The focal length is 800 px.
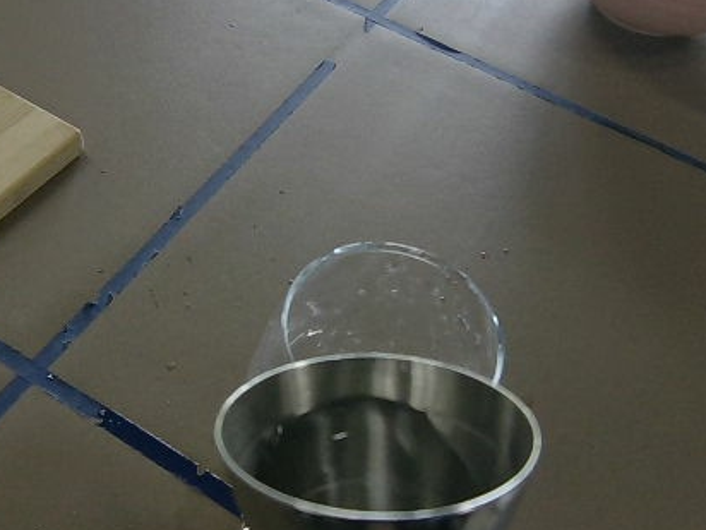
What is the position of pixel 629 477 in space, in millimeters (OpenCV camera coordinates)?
(144, 111, 424)

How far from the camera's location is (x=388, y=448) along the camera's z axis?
0.634 feet

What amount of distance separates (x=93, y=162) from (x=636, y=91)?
411mm

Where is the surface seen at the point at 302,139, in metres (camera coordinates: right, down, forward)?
(-0.034, -0.085, 0.539)

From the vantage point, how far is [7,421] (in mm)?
384

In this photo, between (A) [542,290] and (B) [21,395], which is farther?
(A) [542,290]

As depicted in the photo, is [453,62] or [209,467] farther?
[453,62]

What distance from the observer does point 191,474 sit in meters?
0.385

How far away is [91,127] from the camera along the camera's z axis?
51.4 cm

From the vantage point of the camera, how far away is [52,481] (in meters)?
0.371

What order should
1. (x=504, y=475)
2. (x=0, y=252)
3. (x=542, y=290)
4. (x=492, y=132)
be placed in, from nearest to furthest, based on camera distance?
(x=504, y=475), (x=0, y=252), (x=542, y=290), (x=492, y=132)

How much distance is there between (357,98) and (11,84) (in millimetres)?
238

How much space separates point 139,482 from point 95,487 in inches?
0.82

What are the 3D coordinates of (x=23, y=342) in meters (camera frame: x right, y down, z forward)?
(-0.174, 0.041, 0.411)

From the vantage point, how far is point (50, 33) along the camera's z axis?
0.564m

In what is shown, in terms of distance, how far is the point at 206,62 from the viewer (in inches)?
22.51

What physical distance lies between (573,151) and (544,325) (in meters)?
0.158

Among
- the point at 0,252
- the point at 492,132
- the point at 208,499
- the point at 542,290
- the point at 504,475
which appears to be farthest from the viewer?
the point at 492,132

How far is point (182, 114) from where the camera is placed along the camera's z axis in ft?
1.757

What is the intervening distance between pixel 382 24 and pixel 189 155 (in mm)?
212

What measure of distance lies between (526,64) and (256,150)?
0.238 m

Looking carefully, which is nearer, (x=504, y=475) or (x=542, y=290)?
(x=504, y=475)

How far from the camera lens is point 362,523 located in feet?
0.488
